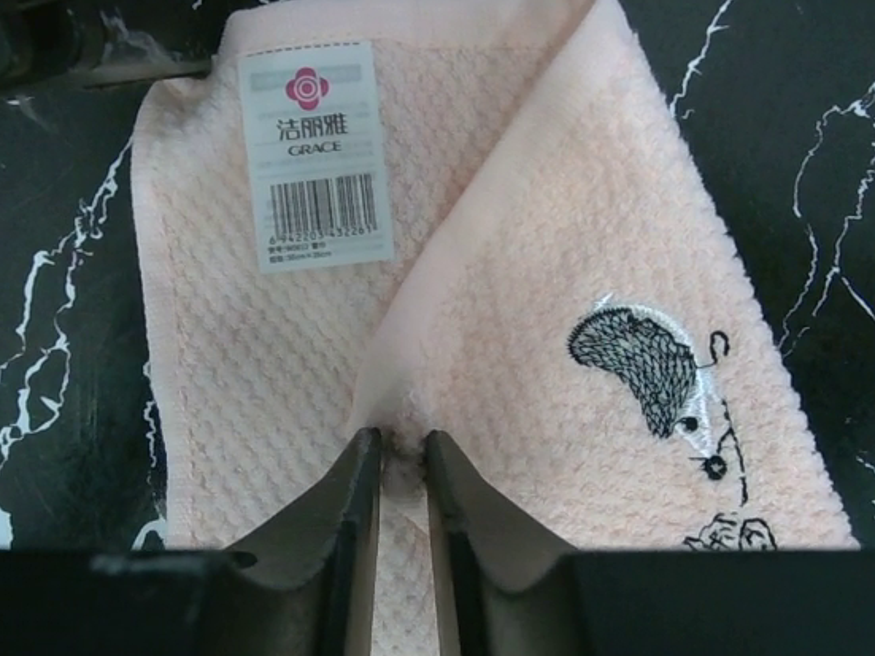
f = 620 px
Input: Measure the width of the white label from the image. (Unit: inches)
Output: 1.3
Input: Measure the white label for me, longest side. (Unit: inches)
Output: 2.1
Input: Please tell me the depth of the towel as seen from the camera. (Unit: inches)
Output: 5.9
